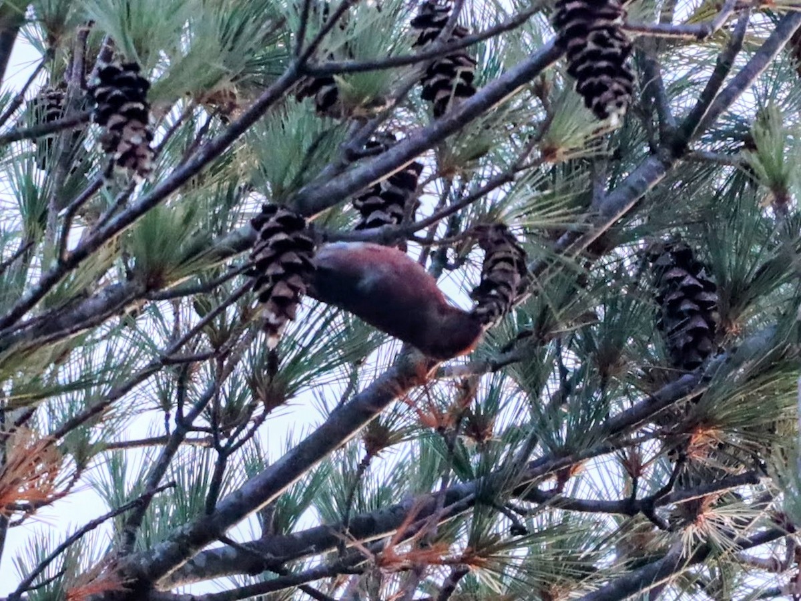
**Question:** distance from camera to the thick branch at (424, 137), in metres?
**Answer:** approx. 1.294 m

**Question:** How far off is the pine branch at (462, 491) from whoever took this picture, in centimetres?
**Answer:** approx. 158.4 cm

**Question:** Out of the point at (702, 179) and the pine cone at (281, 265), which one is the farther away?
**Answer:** the point at (702, 179)

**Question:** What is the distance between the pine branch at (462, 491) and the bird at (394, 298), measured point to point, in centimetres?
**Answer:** approx. 34.0 cm

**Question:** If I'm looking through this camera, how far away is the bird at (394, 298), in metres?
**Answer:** approx. 1.307 m

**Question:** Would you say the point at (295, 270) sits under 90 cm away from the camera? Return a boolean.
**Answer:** false

